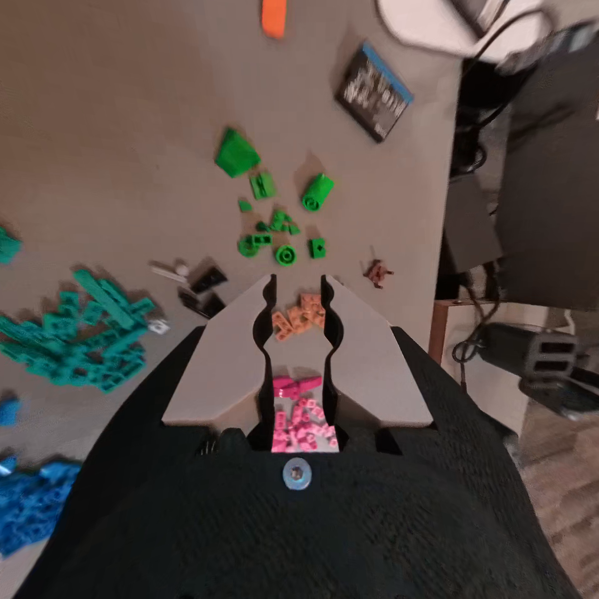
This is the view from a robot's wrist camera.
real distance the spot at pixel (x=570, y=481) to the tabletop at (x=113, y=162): 302.4 cm
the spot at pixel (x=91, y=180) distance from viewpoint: 16.1 cm
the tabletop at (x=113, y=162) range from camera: 16.3 cm
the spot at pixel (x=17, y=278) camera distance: 16.0 cm
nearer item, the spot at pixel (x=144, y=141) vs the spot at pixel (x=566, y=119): the spot at pixel (x=144, y=141)
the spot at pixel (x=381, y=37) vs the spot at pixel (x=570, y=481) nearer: the spot at pixel (x=381, y=37)
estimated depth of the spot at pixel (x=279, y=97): 18.4 cm
